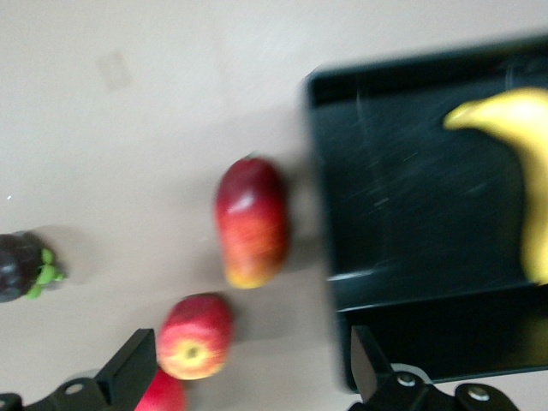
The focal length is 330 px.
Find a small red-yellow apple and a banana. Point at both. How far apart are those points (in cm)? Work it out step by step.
Small red-yellow apple: pixel (194, 336), depth ≈ 29.2 cm
Banana: pixel (527, 180), depth ≈ 31.2 cm
Offset across the image ≈ 34.1 cm
Depth offset = 31.2 − 29.2 = 2.0 cm
Total distance = √(offset across the image² + depth offset²) = √(34.1² + 2.0²) = 34.2 cm
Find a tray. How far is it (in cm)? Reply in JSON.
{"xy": [403, 214], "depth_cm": 32.2}
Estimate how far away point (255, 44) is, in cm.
28.3
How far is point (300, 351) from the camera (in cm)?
36.6
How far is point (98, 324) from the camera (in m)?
0.358
